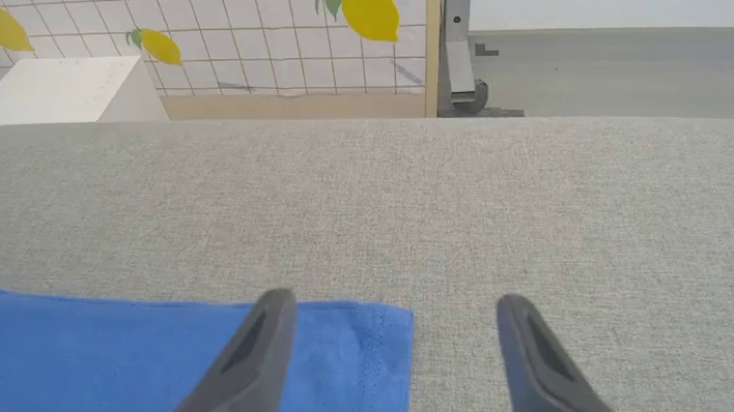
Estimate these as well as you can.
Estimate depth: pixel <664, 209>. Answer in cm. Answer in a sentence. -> Pixel <664, 209> sits 26 cm from the camera.
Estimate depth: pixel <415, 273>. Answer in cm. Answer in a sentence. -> Pixel <415, 273> sits 24 cm from the camera.
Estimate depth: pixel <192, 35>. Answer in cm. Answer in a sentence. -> Pixel <192, 35> sits 83 cm from the camera.
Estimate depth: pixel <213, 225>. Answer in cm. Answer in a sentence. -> Pixel <213, 225> sits 27 cm from the camera.
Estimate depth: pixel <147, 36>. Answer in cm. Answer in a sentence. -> Pixel <147, 36> sits 83 cm from the camera.
